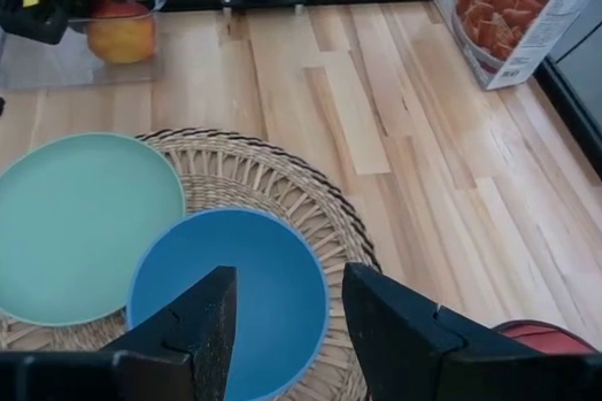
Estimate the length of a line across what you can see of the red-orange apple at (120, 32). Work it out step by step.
Real size ≈ 7.8 cm
Edge pixels: (86, 32), (155, 32)
Apparent size = 155 - 86 = 69 px
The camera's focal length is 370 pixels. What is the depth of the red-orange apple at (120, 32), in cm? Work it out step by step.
Depth = focal length * real size / apparent size = 370 * 7.8 / 69 = 41.8 cm
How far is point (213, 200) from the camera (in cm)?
39.6
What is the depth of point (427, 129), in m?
0.46
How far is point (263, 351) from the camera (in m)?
0.30
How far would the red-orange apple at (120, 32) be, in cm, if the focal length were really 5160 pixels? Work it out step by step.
Depth = focal length * real size / apparent size = 5160 * 7.8 / 69 = 583.3 cm
